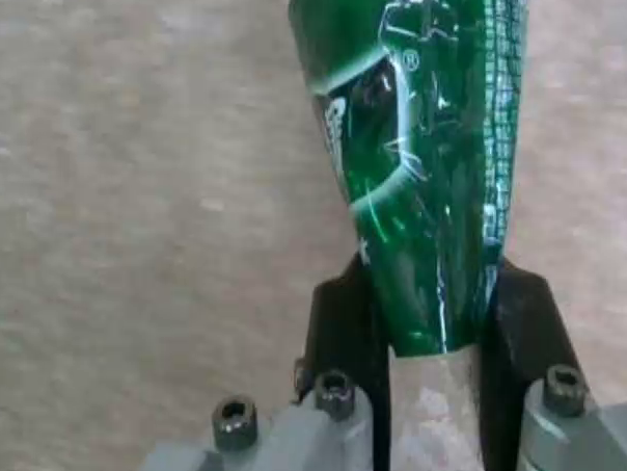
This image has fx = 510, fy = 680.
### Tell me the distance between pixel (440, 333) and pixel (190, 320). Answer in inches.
3.5 inches

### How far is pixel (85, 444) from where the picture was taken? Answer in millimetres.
152 millimetres

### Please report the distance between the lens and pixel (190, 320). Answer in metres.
0.162 metres

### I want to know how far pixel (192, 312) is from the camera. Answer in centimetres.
16.2 centimetres

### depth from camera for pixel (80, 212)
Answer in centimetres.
15.0 centimetres

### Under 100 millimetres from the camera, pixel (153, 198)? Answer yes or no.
no

